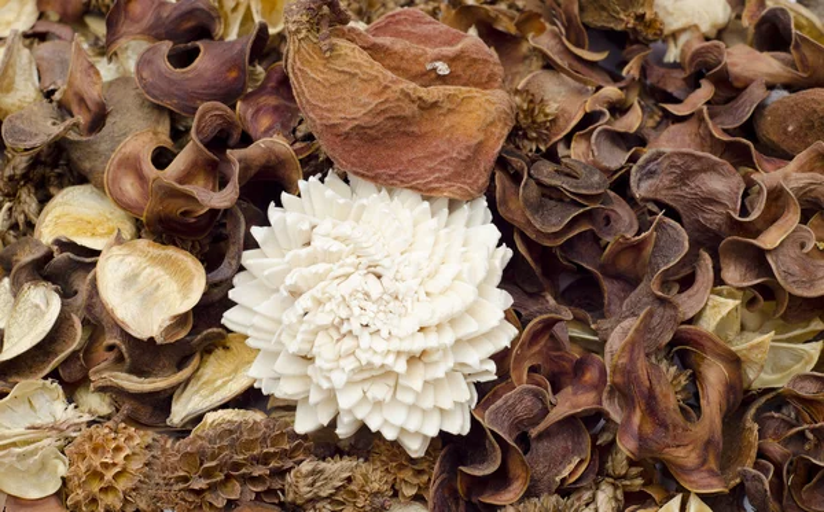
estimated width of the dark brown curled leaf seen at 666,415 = 0.030 m
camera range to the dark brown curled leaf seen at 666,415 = 0.311 m
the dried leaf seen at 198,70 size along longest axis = 0.030 m
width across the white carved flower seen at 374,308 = 0.057 m
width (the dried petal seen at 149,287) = 0.023 m
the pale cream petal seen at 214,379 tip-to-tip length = 0.025 m
